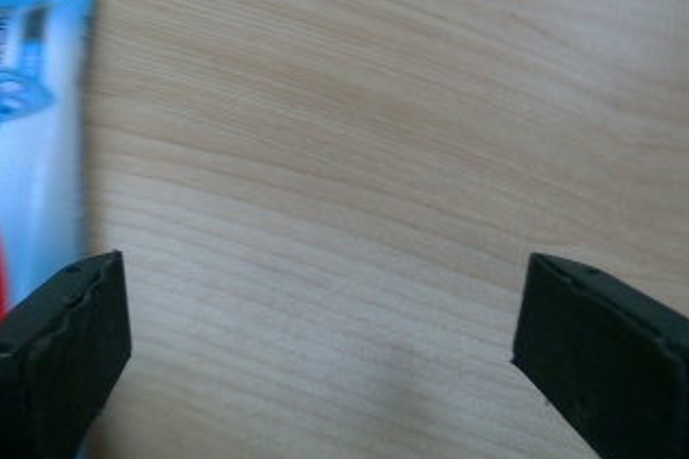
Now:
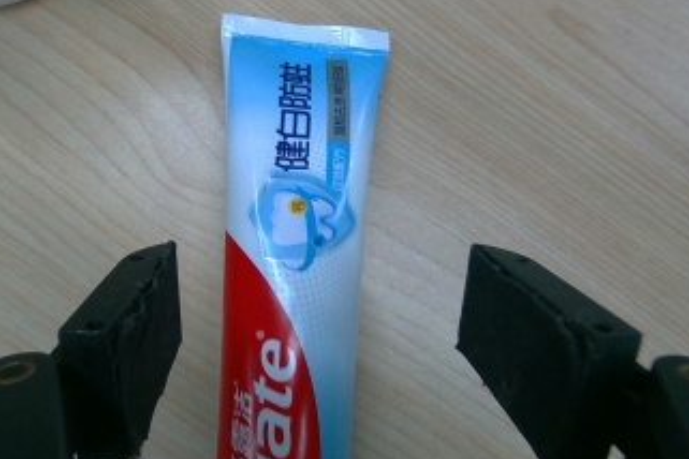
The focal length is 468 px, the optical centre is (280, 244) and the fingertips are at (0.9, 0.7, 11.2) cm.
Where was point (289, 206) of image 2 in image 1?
out of view
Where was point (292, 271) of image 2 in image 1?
out of view
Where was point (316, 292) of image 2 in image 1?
out of view
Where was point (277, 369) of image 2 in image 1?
out of view
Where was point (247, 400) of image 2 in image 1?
out of view
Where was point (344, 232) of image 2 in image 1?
[39, 105]
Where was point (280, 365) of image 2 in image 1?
out of view
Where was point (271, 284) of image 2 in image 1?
out of view
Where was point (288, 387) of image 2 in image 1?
out of view
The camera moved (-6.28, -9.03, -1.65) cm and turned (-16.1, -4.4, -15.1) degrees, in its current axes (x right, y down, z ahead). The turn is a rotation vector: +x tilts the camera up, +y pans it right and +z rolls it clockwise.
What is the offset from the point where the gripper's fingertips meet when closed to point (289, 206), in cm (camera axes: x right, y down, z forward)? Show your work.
In image 1: out of view, so can't triangulate
Depth ≈ 13.7 cm
Right of the camera = (x - centre x) * depth / focal length = (289 - 280) * 13.7 / 468 = 0.3 cm
Down from the camera = (y - centre y) * depth / focal length = (206 - 244) * 13.7 / 468 = -1.1 cm
From the fingertips = (right, down, depth) - fingertips = (0.3, -1.1, 13.7) - (0.9, 0.7, 11.2) = (-0.6, -1.8, 2.5) cm
Between the fingers? no
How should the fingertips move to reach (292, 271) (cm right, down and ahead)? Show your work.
In image 1: out of view, so can't triangulate
Depth ≈ 13.2 cm
Right of the camera = (x - centre x) * depth / focal length = (292 - 280) * 13.2 / 468 = 0.3 cm
Down from the camera = (y - centre y) * depth / focal length = (271 - 244) * 13.2 / 468 = 0.8 cm
From the fingertips = (right, down, depth) - fingertips = (0.3, 0.8, 13.2) - (0.9, 0.7, 11.2) = (-0.6, 0.1, 2.0) cm
Between the fingers? no
